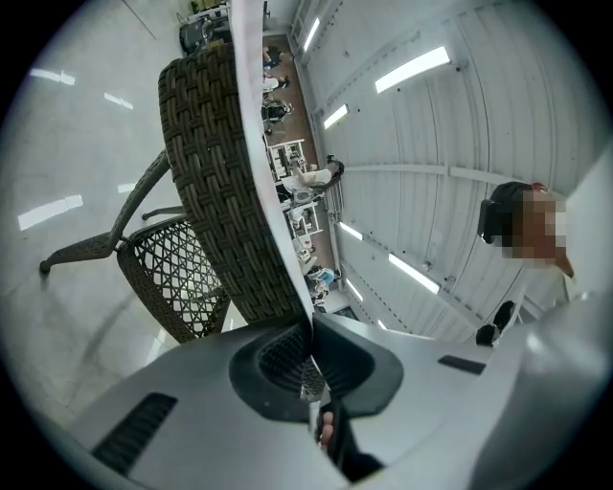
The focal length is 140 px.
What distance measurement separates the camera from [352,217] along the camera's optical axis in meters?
4.412

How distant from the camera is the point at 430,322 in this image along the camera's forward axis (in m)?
2.384

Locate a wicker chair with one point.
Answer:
(172, 278)

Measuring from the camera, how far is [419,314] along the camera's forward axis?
2704 mm

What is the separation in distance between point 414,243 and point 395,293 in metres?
1.645

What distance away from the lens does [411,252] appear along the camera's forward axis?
262.4 cm

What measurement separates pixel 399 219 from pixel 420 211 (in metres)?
0.536

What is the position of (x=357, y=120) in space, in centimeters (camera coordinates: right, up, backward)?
(107.0, 277.1, -256.5)

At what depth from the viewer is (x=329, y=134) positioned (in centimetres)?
378.2

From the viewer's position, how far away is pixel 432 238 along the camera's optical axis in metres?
2.060

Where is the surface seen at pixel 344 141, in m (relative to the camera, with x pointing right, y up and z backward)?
(0.917, 2.734, -3.324)

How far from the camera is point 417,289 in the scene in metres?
2.660

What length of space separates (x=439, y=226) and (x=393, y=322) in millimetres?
3265

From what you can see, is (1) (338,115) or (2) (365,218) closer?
(1) (338,115)

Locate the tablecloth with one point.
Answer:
(251, 115)

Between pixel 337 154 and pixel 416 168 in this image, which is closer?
pixel 416 168

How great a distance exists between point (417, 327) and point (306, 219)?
14.692 ft

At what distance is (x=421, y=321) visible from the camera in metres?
2.632

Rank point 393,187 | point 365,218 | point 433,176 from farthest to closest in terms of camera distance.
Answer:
point 365,218
point 393,187
point 433,176
